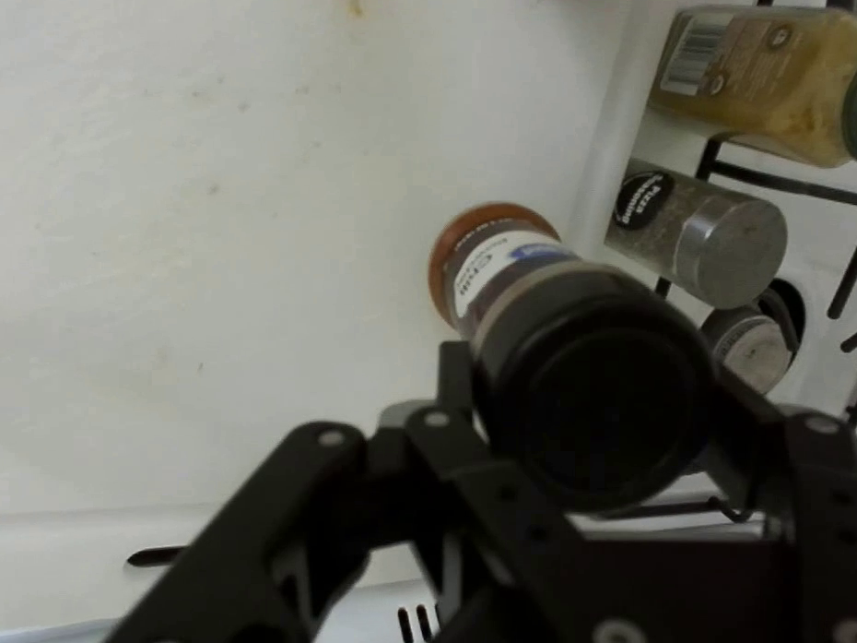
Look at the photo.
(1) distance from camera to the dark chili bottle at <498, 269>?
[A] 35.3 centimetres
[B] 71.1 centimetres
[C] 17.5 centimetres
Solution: C
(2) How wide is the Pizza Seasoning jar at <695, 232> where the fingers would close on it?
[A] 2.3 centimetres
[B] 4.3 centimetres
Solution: B
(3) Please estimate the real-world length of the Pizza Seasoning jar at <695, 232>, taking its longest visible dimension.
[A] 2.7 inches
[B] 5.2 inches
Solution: A
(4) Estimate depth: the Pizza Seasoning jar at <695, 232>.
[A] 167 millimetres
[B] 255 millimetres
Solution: B
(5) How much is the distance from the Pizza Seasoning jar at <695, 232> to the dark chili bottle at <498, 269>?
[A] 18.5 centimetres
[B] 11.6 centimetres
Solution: B
